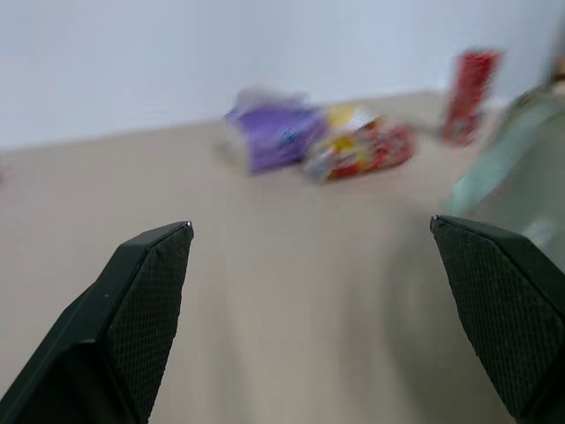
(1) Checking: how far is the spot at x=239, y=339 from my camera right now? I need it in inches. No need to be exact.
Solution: 9 inches
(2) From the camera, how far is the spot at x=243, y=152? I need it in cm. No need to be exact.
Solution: 44 centimeters
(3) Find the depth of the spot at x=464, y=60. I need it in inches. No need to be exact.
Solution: 20 inches
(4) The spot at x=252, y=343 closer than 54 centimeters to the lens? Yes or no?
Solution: yes
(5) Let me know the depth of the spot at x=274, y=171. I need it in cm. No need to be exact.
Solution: 46 centimeters
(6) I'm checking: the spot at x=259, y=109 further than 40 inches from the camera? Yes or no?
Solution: no
